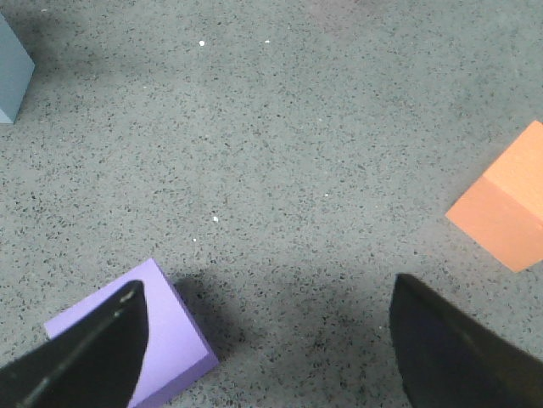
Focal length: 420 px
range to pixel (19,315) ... 0.269 m
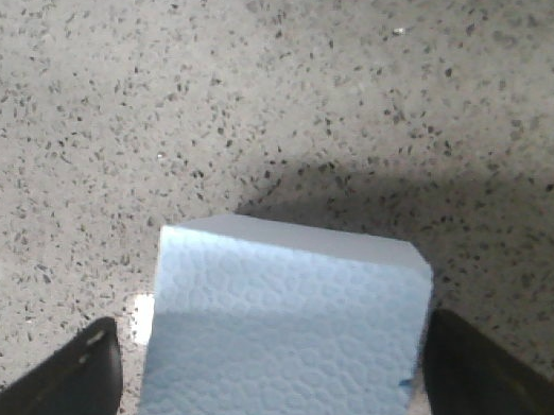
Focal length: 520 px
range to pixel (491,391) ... 0.085 m
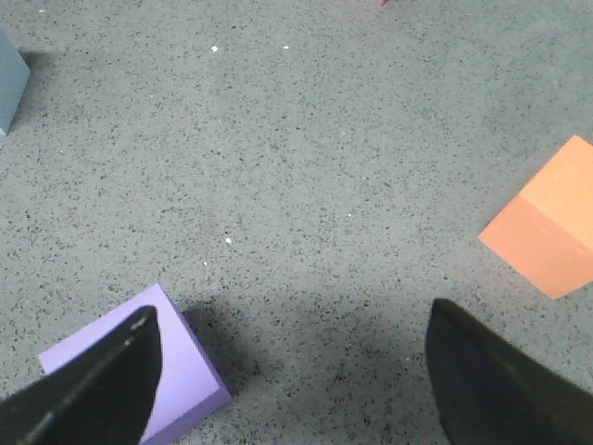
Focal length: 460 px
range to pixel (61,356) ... 0.209 m
